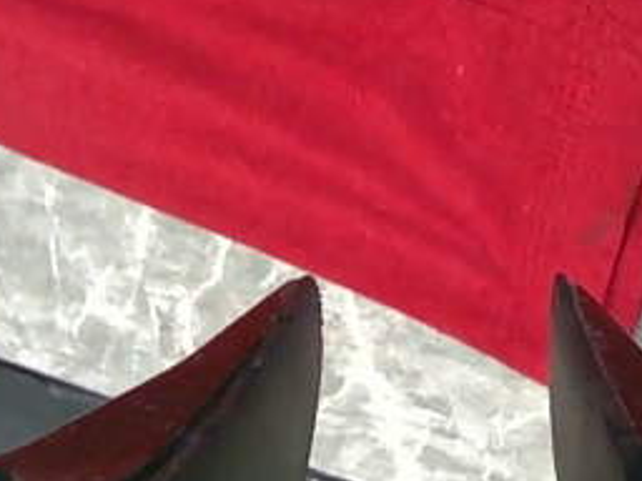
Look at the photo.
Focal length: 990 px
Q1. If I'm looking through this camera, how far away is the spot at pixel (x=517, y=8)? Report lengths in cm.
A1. 21.5 cm

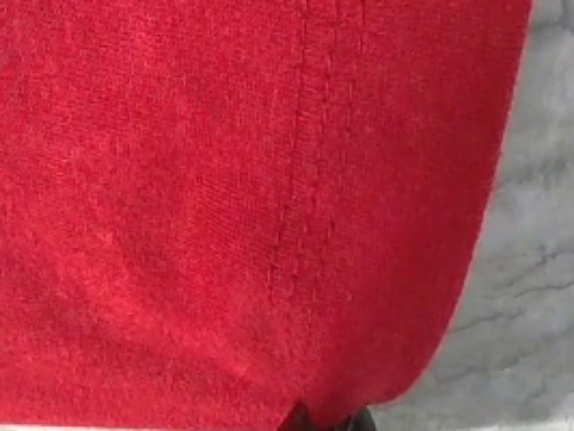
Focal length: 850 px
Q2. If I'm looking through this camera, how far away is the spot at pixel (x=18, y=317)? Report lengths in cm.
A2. 13.8 cm

